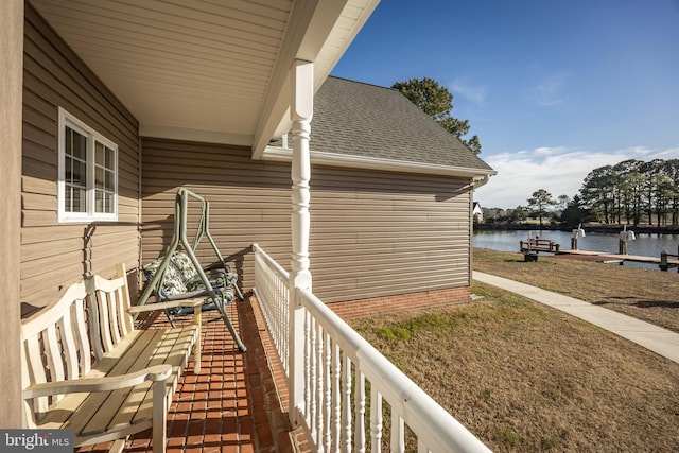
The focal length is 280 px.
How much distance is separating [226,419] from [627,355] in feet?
19.1

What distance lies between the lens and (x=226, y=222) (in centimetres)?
495

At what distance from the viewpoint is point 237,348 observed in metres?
3.13

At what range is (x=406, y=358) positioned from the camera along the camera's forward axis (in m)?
4.10

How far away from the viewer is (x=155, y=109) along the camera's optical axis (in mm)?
3871

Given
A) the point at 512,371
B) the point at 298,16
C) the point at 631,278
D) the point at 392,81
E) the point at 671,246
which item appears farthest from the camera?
the point at 671,246

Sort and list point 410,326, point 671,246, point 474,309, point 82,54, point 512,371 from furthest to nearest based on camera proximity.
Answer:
point 671,246 > point 474,309 > point 410,326 > point 512,371 > point 82,54

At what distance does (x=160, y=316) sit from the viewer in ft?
13.4

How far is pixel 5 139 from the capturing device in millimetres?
618

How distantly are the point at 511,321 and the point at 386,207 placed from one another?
3.41 meters

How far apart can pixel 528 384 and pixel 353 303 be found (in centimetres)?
316

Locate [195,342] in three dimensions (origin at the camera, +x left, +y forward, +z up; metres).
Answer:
(1.34, 2.60, -1.08)

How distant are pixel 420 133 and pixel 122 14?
6885mm

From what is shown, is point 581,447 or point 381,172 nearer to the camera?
point 581,447

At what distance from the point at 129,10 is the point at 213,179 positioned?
3032mm

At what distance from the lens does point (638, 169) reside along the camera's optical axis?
47.4 metres

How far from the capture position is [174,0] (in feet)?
6.16

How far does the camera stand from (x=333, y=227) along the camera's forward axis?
5684mm

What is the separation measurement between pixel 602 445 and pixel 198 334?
396cm

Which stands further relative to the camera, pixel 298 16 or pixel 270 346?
pixel 270 346

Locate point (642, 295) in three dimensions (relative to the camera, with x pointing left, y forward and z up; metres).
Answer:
(-8.37, 7.68, -1.91)

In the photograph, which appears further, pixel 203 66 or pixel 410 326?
pixel 410 326

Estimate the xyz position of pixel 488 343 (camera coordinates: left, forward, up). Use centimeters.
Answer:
(-249, 464, -195)
